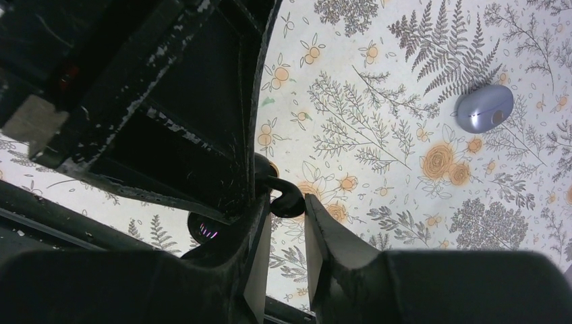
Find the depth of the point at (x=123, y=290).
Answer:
Close to 1.2in.
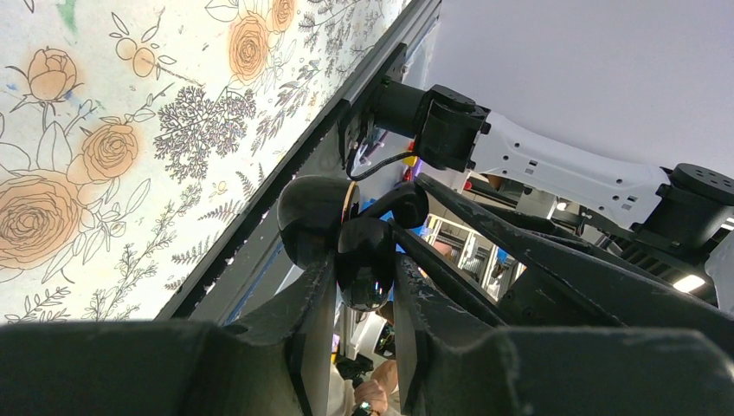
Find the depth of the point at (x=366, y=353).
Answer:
Close to 41.8in.
